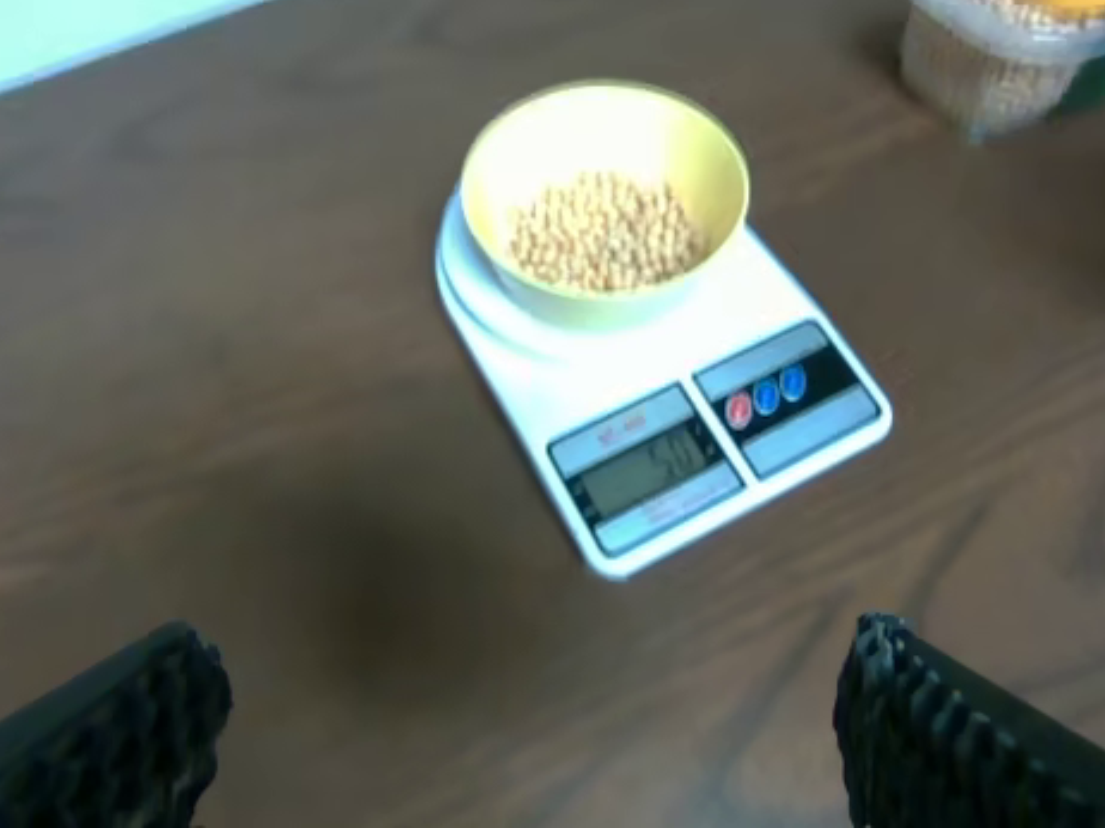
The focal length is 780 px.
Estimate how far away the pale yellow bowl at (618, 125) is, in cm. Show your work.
Actual size ≈ 11.2 cm
Opposite edges: (512, 105), (689, 283)
Size in pixels = √((689 − 512)² + (283 − 105)²) = 251 px
Distance from the camera = focal length × actual size ÷ size in pixels = 780 × 11.2 ÷ 251 = 34.8 cm
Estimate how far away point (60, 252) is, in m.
0.426
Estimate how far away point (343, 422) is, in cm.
36.4
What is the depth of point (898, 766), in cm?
8.5
